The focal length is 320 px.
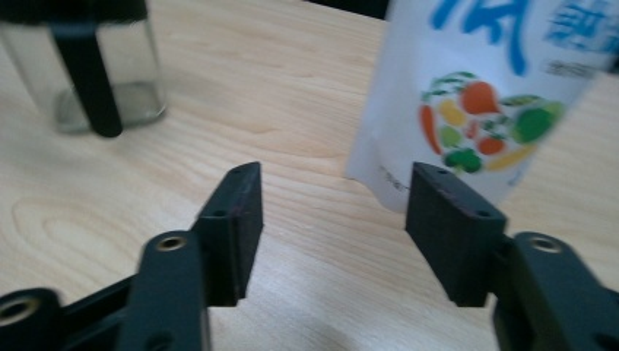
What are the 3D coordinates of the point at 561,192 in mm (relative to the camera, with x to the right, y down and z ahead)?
(168, 11, 209)

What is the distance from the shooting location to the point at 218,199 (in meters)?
0.08

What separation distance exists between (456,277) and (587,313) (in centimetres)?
2.8

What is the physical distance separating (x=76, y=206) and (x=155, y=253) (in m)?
0.13

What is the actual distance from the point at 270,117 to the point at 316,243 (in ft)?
0.38

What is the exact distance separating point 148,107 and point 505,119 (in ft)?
0.68

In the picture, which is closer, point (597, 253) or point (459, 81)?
point (459, 81)

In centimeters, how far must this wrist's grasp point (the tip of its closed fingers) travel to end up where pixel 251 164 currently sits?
3.1

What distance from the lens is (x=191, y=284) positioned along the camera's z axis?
57 mm

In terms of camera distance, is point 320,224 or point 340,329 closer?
point 340,329

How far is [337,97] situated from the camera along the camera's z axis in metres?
0.27

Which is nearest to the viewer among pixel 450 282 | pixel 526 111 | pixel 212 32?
pixel 450 282

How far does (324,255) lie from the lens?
0.15 meters

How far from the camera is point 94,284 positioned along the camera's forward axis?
13.0 cm

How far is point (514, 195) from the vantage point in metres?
0.20

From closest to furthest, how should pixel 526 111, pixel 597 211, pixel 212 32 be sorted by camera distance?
1. pixel 526 111
2. pixel 597 211
3. pixel 212 32

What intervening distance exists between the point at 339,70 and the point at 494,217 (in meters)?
0.27

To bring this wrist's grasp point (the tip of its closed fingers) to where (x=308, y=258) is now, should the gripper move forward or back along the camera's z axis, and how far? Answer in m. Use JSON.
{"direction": "forward", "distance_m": 0.038}

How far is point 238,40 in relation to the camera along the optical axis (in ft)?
1.12

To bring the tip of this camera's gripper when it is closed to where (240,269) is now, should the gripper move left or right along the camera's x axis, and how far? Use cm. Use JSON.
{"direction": "left", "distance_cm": 2.5}

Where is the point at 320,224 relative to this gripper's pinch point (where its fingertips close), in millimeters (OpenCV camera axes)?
(-3, 19, 54)

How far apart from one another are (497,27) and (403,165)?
0.07 m

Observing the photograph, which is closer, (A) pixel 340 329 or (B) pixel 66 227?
(A) pixel 340 329

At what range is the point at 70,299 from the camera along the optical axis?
0.12m

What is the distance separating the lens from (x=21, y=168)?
6.82 inches

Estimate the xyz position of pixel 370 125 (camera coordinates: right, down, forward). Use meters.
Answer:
(0.032, -0.027, 0.169)

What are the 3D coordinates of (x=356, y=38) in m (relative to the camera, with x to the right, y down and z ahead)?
(0.059, -0.167, 0.388)
